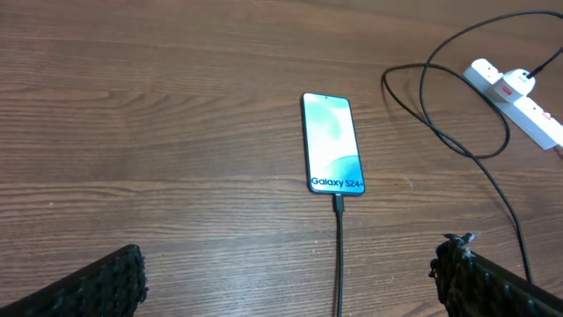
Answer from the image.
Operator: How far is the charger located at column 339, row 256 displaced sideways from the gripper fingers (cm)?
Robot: right 6.5
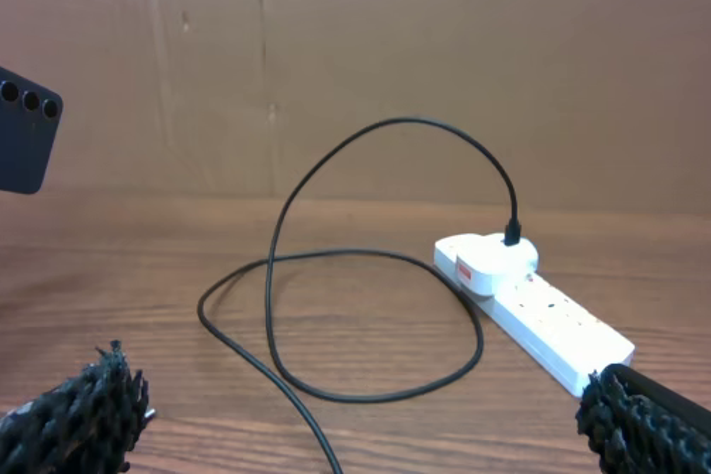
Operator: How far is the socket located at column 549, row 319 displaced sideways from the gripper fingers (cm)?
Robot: right 13.5
